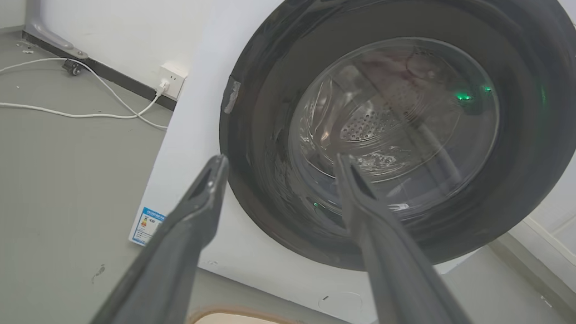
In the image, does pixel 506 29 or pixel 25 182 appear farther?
pixel 25 182

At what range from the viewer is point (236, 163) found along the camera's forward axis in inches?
16.25

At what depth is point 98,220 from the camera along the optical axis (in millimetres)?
627

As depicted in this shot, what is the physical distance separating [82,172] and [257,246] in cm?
51.4

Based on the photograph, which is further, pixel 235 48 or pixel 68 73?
pixel 68 73

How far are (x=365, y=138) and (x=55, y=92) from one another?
1005 mm

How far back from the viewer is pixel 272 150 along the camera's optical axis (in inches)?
16.28

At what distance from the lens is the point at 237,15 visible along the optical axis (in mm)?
322

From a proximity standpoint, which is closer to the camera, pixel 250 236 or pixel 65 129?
pixel 250 236

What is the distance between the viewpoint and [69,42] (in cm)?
96.8

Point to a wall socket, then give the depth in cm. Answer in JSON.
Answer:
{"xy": [171, 77], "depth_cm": 103.7}

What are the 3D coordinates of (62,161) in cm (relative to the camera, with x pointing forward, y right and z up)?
(69.4, -58.9, 0.0)

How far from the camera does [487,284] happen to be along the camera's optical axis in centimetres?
116.8

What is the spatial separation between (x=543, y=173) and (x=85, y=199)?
0.902 meters

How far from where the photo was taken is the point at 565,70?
308 millimetres

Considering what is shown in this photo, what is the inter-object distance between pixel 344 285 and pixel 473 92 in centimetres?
47.2

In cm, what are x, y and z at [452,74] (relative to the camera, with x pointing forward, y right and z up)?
(36.8, 22.9, 12.2)

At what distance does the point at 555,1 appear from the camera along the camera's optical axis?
282 millimetres
